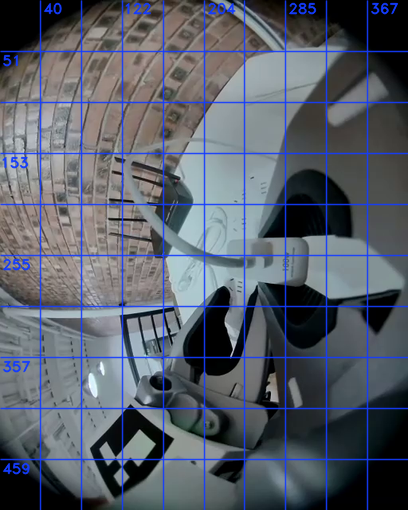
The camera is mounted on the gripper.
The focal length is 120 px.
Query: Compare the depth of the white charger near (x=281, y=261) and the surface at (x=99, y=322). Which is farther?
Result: The surface at (x=99, y=322).
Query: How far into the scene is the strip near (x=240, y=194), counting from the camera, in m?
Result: ~0.186m.
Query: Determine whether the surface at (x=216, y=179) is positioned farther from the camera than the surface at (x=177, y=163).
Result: No.
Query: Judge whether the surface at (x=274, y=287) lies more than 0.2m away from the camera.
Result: No.
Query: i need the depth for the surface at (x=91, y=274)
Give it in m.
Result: ~0.710m.
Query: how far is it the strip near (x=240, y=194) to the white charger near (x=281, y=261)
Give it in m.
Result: ~0.152m.
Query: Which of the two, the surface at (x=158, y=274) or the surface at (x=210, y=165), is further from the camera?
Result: The surface at (x=158, y=274).
